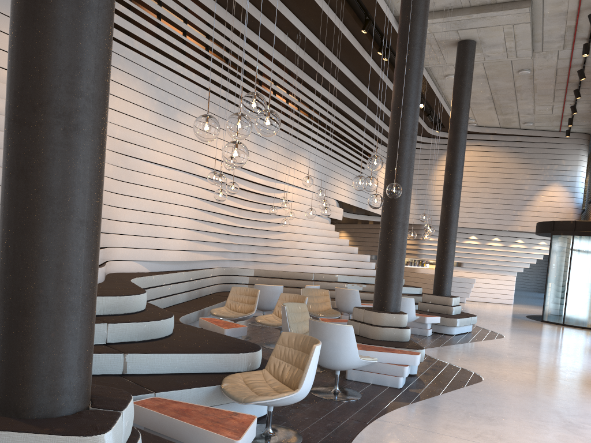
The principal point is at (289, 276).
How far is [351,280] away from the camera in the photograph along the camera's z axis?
40.2 ft

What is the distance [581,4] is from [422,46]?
4517mm

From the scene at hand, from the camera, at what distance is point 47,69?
6.15 ft

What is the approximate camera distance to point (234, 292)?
8.14 m

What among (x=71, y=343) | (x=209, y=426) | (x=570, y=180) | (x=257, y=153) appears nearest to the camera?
(x=71, y=343)

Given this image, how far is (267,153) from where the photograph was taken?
10.4 meters

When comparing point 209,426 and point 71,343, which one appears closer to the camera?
point 71,343

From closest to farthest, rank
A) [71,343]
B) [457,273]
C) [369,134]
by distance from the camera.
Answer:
[71,343], [369,134], [457,273]

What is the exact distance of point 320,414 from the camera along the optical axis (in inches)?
178

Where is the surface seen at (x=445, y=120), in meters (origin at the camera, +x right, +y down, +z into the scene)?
(5.01, -5.02, 16.39)

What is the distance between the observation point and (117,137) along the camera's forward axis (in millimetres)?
6756

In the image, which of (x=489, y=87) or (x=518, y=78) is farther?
(x=489, y=87)

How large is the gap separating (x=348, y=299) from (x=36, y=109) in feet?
27.0

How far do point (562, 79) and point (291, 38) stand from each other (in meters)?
7.15

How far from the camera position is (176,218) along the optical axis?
26.4ft

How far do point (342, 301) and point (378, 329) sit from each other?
332 centimetres

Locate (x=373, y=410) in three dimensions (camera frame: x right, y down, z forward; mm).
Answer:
(784, 1254, 4744)

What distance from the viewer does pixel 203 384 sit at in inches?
150

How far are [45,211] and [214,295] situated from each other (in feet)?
27.8

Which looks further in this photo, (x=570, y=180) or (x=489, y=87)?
(x=570, y=180)

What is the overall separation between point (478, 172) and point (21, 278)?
18.2 m

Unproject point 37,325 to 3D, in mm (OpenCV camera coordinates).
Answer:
(-956, 184, 1928)

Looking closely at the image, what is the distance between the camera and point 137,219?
724 cm
